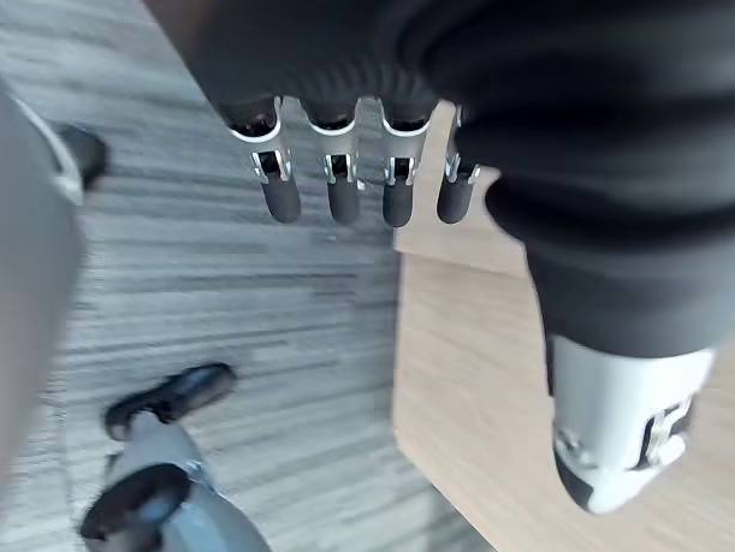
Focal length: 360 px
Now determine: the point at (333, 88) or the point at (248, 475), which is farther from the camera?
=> Comparing the point at (248, 475) and the point at (333, 88), the more distant object is the point at (248, 475).
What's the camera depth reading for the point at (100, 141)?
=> The range from the camera to the point at (100, 141) is 20.4 inches.
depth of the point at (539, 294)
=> Seen from the camera, the point at (539, 294) lies at a depth of 2.4 inches.
